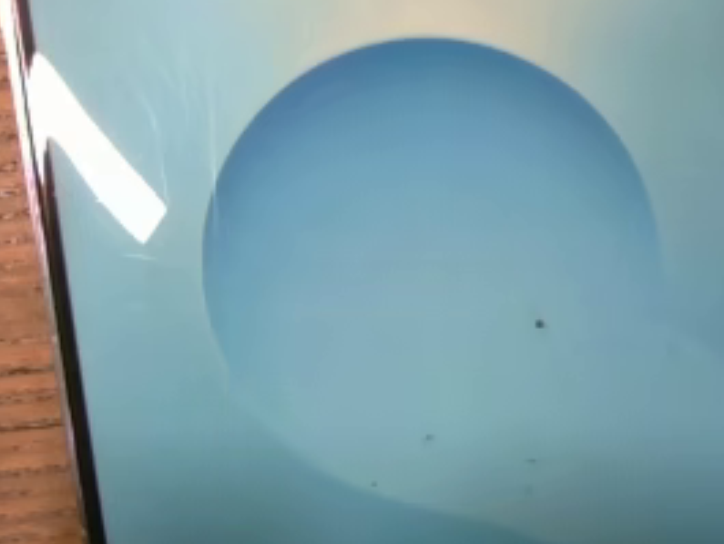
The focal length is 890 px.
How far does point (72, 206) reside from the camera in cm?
8.8

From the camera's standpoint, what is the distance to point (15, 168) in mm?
93

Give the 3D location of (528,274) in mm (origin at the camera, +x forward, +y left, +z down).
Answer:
(82, -16, 0)

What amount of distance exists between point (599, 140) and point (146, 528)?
59 millimetres

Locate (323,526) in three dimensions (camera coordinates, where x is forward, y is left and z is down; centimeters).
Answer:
(8.9, 0.4, 2.6)

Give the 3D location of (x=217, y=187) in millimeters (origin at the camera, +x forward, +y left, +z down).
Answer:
(85, 13, -8)

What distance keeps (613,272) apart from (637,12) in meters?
0.023

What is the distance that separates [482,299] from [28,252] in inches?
1.79

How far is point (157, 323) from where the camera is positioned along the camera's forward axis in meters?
0.088

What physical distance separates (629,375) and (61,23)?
2.40 inches

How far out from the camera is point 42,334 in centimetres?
9.5

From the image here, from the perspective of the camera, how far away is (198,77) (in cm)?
8.4

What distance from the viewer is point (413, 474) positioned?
87 millimetres

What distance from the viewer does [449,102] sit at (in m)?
0.081

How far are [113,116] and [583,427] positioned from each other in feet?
0.173

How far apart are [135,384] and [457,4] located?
47mm

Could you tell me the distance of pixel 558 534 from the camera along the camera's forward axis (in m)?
0.087

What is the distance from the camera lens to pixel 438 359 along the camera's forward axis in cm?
8.5
